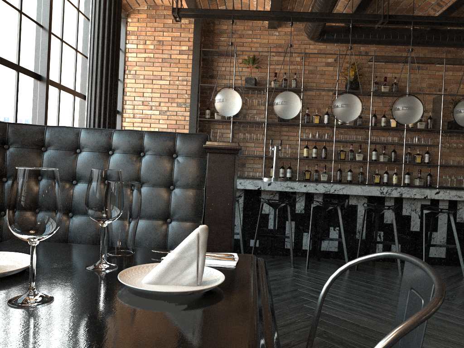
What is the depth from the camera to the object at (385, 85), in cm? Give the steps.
Edge pixels: (385, 76), (385, 92)
True size parallel to the image plane: about 26.3 cm
Size in the image = 92 - 76 = 16 px
Focal length: about 400 px
Distance = focal length * true size / size in the image = 400 * 26.3 / 16 = 657.5 cm
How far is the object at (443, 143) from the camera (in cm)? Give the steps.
Edge pixels: (443, 134), (443, 149)
True size parallel to the image plane: about 25.1 cm
Size in the image = 149 - 134 = 15 px
Distance = focal length * true size / size in the image = 400 * 25.1 / 15 = 669.3 cm
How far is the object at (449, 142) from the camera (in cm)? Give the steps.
Edge pixels: (449, 136), (448, 148)
True size parallel to the image plane: about 21.0 cm
Size in the image = sqrt((449 - 448)^2 + (148 - 136)^2) = 12 px
Distance = focal length * true size / size in the image = 400 * 21.0 / 12 = 700.0 cm
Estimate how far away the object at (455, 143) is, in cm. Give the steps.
Edge pixels: (455, 136), (454, 149)
True size parallel to the image plane: about 21.4 cm
Size in the image = sqrt((455 - 454)^2 + (149 - 136)^2) = 13 px
Distance = focal length * true size / size in the image = 400 * 21.4 / 13 = 658.5 cm
